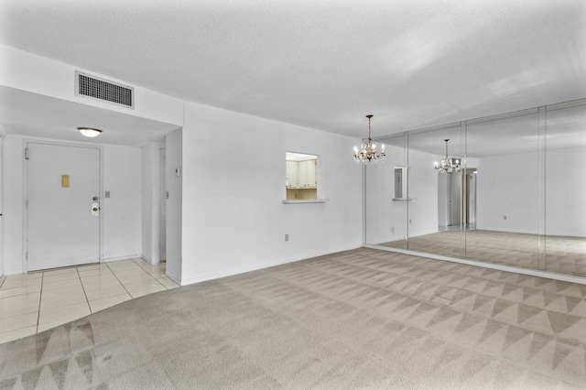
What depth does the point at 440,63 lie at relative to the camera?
2.88m

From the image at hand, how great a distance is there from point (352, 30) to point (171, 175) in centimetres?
339

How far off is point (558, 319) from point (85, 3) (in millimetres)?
5131

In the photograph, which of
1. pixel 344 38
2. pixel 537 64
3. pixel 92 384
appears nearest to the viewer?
pixel 92 384

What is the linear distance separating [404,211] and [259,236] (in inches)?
138

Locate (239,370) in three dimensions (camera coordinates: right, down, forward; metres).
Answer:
(-0.41, 1.33, 2.04)

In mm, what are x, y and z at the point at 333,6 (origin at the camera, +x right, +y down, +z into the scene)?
(304, -1403, 2012)

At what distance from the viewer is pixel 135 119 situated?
364 centimetres

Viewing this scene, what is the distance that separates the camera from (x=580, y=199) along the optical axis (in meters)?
4.31

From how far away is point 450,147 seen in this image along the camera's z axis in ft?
18.4

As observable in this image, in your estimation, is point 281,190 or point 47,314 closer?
point 47,314

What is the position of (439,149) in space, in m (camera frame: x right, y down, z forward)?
(3.18, -0.98, 5.83)

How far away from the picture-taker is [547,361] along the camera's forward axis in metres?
2.11

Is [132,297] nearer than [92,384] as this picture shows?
No

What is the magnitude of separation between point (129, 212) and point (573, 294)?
7.45 m

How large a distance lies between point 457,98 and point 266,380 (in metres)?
4.27

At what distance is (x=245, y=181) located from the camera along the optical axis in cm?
469

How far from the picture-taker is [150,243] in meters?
5.27

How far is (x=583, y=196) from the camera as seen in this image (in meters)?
4.28

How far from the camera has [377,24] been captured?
2.21 m

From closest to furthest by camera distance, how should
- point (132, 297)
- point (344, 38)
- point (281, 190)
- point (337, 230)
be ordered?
point (344, 38) → point (132, 297) → point (281, 190) → point (337, 230)

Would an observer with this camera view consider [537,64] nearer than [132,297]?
Yes

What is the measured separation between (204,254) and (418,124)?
4689 mm
